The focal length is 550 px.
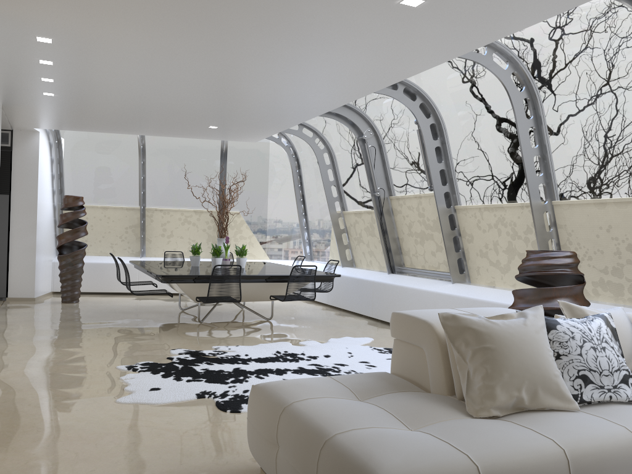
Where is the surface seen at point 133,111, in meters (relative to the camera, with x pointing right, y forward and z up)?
(-2.49, 7.47, 1.71)

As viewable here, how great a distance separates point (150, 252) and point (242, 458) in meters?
8.54

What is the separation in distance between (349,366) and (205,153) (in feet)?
21.7

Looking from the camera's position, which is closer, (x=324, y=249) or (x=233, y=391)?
(x=233, y=391)

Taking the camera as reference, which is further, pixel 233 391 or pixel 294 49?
pixel 294 49

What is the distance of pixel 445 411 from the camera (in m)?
2.61

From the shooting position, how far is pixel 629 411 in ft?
8.80

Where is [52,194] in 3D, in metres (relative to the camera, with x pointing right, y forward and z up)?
(-4.92, 10.21, 0.79)

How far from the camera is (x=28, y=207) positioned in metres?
9.34

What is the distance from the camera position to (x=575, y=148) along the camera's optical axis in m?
5.35

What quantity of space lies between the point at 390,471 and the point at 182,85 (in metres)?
5.11

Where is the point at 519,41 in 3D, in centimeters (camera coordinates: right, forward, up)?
(192, 518, 185)

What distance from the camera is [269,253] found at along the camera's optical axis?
1166cm

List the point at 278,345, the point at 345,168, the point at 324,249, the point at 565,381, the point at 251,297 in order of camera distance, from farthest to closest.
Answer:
the point at 324,249, the point at 345,168, the point at 251,297, the point at 278,345, the point at 565,381

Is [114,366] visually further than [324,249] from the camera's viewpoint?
No

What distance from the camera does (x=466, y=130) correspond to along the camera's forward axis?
261 inches

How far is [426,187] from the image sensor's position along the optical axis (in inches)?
300

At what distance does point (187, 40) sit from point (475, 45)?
239 cm

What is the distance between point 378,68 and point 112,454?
3933 mm

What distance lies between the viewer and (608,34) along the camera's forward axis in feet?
15.1

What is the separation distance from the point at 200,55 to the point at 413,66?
1971 mm

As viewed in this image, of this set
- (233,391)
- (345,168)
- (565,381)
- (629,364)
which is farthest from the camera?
(345,168)

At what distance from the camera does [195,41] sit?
461cm
